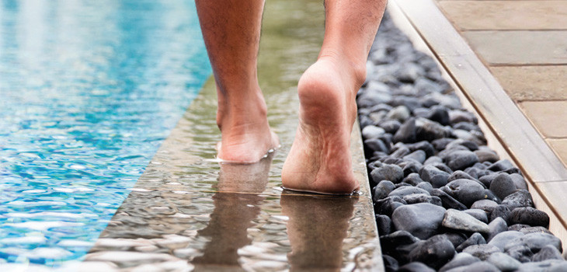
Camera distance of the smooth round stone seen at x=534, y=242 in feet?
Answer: 3.7 feet
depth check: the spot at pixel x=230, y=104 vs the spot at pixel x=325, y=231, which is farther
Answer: The spot at pixel x=230, y=104
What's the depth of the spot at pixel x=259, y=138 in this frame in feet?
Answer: 4.8 feet
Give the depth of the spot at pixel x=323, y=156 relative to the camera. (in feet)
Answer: 4.0 feet
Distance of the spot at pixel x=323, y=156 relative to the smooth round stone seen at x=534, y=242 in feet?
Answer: 0.9 feet
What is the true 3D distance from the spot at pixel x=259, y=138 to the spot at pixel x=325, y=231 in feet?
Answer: 1.3 feet
